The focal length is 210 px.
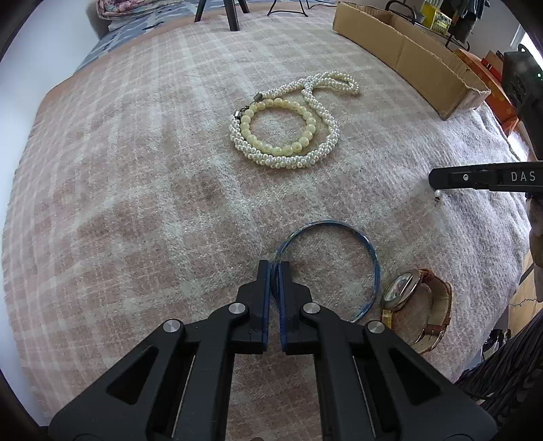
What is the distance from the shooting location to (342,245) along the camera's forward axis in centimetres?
12.6

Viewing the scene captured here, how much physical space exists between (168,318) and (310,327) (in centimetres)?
9.1

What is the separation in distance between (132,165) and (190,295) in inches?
4.51

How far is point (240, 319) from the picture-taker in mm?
68

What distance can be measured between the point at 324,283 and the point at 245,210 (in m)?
0.066

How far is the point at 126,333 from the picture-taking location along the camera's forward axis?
0.099m

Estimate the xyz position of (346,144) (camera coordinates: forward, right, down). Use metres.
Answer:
(0.152, 0.059, -0.055)

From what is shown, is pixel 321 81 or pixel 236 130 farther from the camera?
pixel 321 81

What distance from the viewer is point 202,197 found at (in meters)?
0.134

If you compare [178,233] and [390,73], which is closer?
[178,233]

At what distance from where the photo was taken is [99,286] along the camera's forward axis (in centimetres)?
10.8

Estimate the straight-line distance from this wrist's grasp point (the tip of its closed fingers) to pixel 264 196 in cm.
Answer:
4.7

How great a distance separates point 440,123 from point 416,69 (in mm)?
79

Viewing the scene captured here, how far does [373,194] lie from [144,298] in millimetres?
172

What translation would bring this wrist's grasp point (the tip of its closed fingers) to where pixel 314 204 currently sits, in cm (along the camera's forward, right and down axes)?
(0.4, 2.7, -4.1)

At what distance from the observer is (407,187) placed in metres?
0.141

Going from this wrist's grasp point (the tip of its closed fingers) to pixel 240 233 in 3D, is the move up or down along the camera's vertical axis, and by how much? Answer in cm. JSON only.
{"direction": "up", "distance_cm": 2.3}

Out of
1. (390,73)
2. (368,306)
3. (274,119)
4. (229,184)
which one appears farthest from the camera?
(390,73)

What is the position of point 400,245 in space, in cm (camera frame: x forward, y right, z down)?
(12.6, 9.0, 2.2)

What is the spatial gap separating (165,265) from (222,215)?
4.9cm

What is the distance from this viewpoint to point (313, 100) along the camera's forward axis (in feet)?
0.529

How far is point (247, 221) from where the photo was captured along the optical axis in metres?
0.129

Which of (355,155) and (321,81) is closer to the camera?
(355,155)

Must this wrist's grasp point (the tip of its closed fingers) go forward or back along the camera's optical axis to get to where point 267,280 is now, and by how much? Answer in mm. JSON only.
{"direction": "back", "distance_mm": 35}

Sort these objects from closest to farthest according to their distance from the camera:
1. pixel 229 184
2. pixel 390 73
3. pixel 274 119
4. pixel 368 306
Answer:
pixel 368 306, pixel 229 184, pixel 274 119, pixel 390 73

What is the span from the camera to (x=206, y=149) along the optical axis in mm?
147

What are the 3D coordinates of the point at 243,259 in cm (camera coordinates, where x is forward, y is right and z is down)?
(12.2, -1.7, 2.7)
